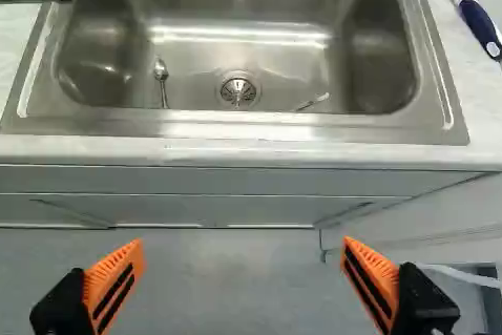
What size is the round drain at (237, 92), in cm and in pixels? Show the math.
Physical span ≈ 9.1 cm
Edges: (226, 78), (249, 106)
Span in the image = sqrt((249 - 226)^2 + (106 - 78)^2) = 36 px
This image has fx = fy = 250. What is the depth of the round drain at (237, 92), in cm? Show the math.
Depth = focal length * physical span / span in the image = 250 * 9.1 / 36 = 63.2 cm
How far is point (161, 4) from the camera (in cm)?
58.5
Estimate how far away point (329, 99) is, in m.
0.599
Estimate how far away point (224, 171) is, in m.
0.364
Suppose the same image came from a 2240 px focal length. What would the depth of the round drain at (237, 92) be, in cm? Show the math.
Depth = focal length * physical span / span in the image = 2240 * 9.1 / 36 = 566.2 cm
